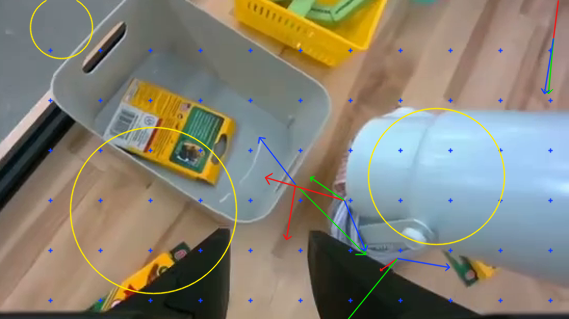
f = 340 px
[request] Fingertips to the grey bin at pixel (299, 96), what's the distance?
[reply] 224 millimeters.
